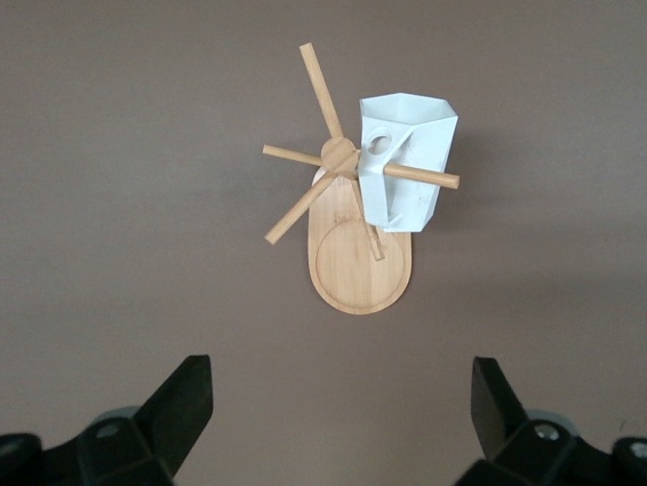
What's the offset between my fingertips and the cup at (421, 202), per axis of my own frame (centimeters)? Count right and up and forward as positive. 5.0, 5.7, 18.4
